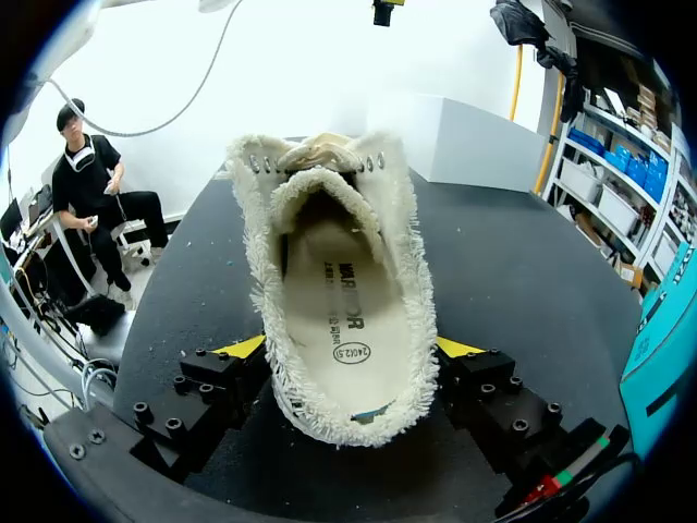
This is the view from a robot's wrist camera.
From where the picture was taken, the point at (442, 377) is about 82 mm away.
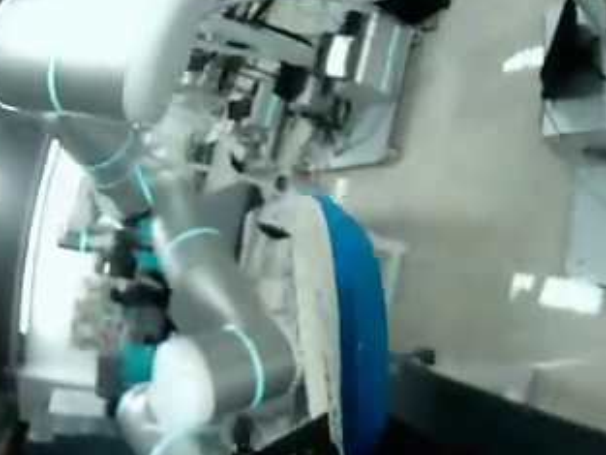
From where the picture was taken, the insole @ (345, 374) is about 90 mm away.
